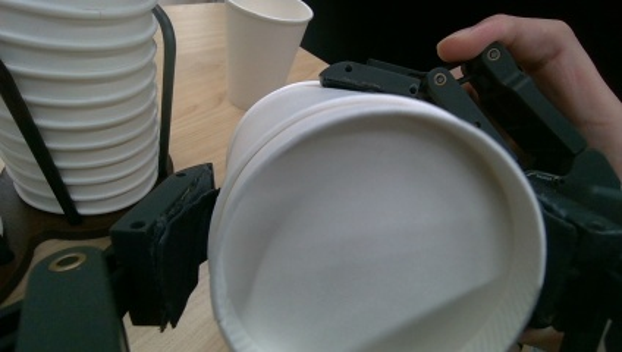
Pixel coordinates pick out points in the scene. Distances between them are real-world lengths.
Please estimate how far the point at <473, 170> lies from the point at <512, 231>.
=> 1.8 cm
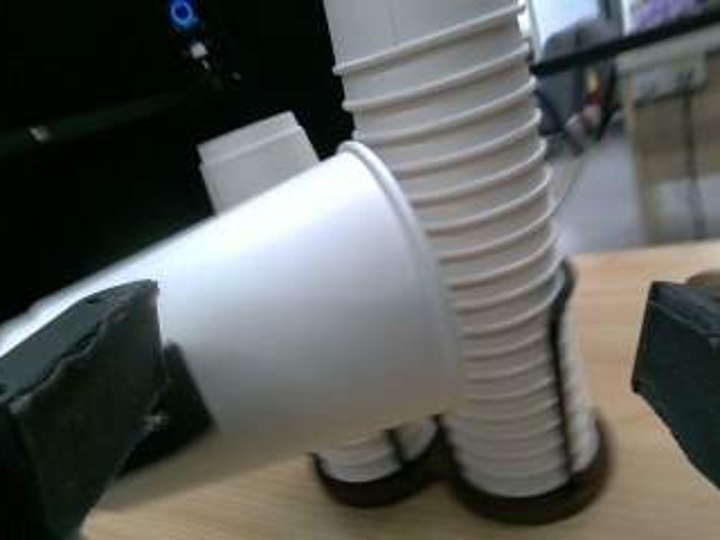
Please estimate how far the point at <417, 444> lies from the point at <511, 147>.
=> 20.6 cm
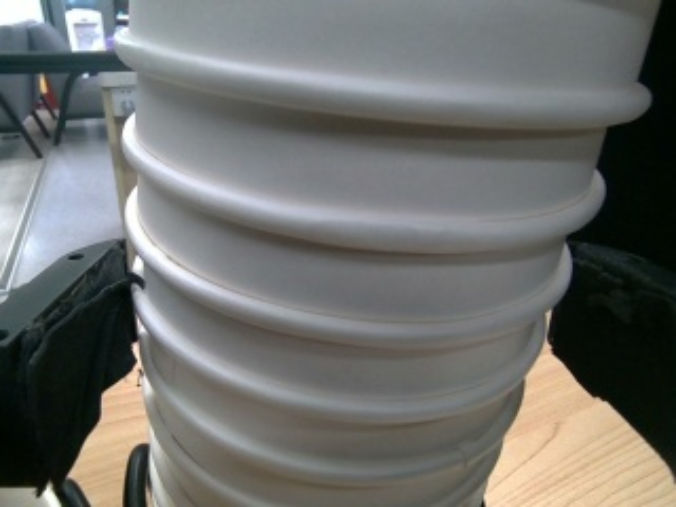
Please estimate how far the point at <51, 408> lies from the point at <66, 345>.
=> 1.0 cm
